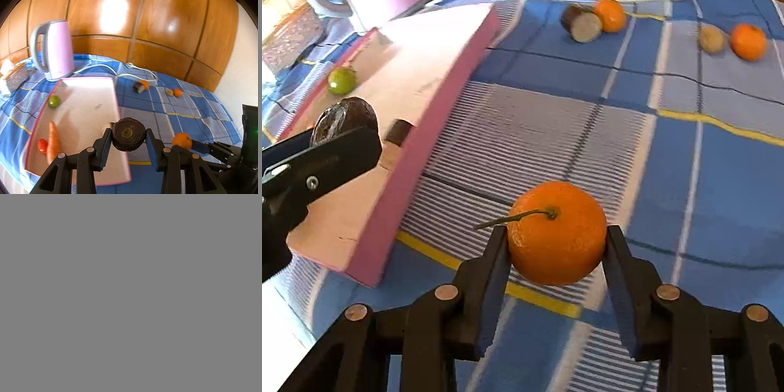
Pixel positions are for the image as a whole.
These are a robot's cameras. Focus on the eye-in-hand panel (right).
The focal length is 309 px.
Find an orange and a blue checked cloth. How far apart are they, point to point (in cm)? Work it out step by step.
Orange: pixel (558, 238), depth ≈ 9.9 cm
Blue checked cloth: pixel (763, 163), depth ≈ 18.1 cm
Offset across the image ≈ 14.6 cm
Depth offset = 18.1 - 9.9 = 8.2 cm
Total distance = √(offset across the image² + depth offset²) = √(14.6² + 8.2²) = 16.7 cm
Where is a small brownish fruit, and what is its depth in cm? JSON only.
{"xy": [711, 38], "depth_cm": 25.7}
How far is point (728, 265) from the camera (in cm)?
14.0
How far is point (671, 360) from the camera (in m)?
0.05
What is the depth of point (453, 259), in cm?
16.1
